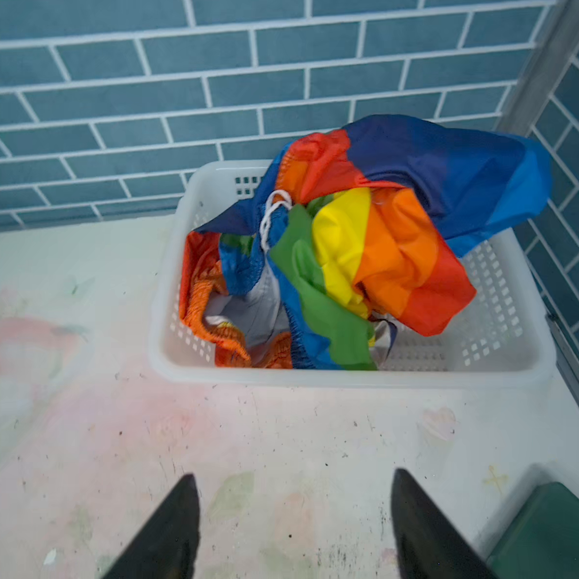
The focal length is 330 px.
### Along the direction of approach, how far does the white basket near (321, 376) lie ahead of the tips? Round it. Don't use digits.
Sixteen centimetres

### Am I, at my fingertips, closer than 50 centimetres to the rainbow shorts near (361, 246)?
Yes

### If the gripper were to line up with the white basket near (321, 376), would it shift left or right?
Right

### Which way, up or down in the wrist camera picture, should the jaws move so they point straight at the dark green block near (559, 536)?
Down

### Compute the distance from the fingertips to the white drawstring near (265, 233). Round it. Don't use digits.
Thirty centimetres

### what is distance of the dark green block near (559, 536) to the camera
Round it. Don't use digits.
Twenty-eight centimetres

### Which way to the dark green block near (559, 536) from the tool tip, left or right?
Right

